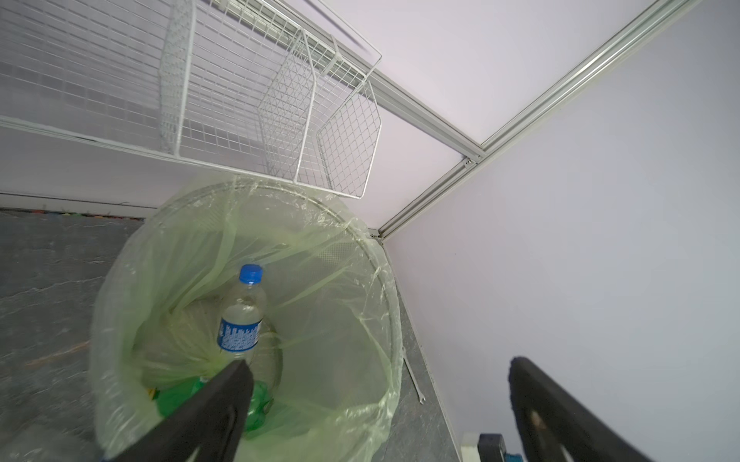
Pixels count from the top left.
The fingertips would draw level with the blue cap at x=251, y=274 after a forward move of 20.0 cm.
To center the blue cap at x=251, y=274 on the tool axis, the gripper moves 15.1 cm left and 10.5 cm down.
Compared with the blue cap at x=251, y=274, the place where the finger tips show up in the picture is lower.
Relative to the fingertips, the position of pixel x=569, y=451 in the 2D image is lower.
